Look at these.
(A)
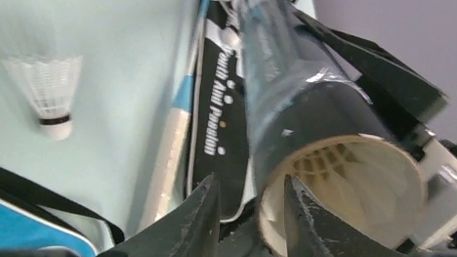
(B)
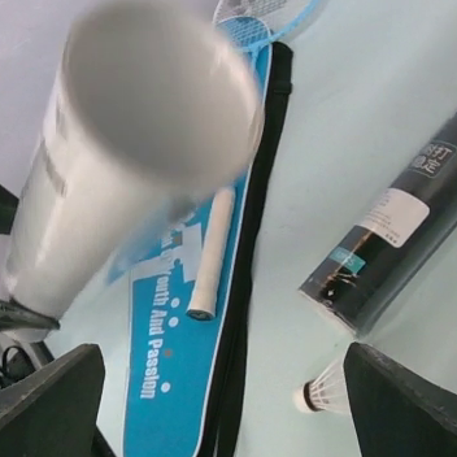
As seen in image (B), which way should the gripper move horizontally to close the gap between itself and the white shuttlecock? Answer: Right.
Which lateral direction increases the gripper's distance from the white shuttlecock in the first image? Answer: Right.
